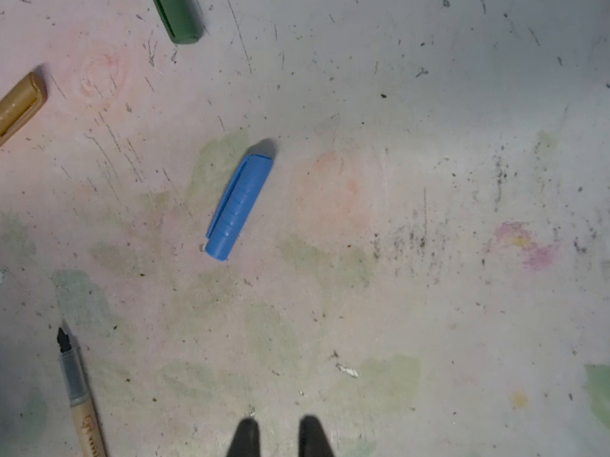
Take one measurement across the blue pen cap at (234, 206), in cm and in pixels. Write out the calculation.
Physical size ~ 5.8 cm
Edge pixels: (210, 256), (260, 154)
Size in pixels = sqrt((260 - 210)**2 + (256 - 154)**2) = 114 px
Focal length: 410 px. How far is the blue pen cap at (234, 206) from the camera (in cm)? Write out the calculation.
Distance = focal length * physical size / size in pixels = 410 * 5.8 / 114 = 20.9 cm
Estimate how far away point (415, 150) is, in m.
0.206
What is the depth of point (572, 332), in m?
0.194
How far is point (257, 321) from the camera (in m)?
0.230
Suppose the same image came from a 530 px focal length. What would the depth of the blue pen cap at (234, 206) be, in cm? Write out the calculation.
Distance = focal length * physical size / size in pixels = 530 * 5.8 / 114 = 27.0 cm
